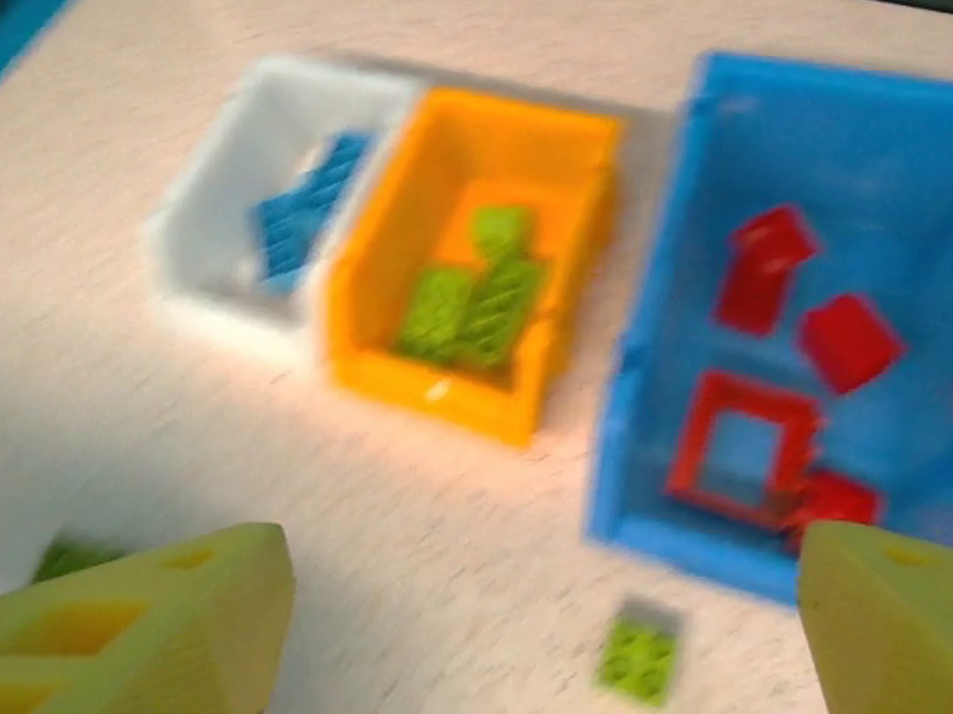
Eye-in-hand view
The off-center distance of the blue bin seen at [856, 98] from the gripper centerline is 153 mm right.
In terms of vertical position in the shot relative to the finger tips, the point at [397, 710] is further down.
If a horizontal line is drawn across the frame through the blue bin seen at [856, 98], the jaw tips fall below it.
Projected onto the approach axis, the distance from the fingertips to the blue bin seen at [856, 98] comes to 278 mm.
